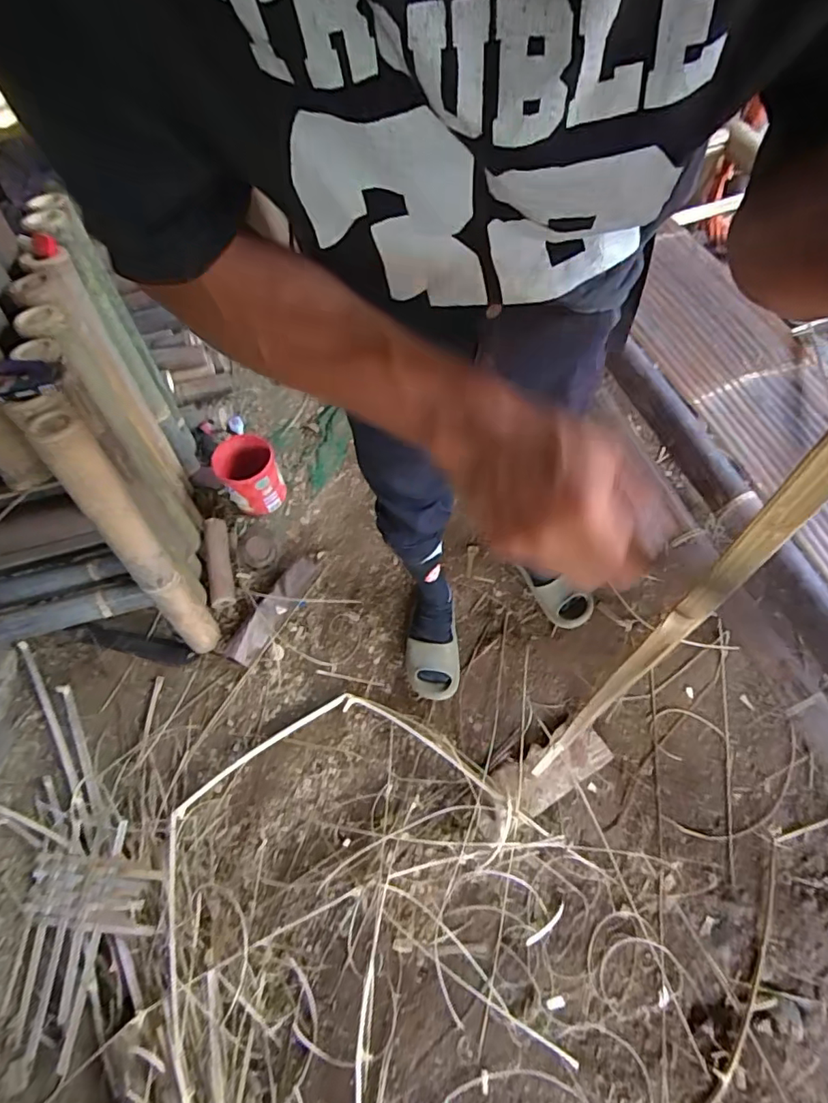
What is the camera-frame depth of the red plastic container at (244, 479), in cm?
134.7
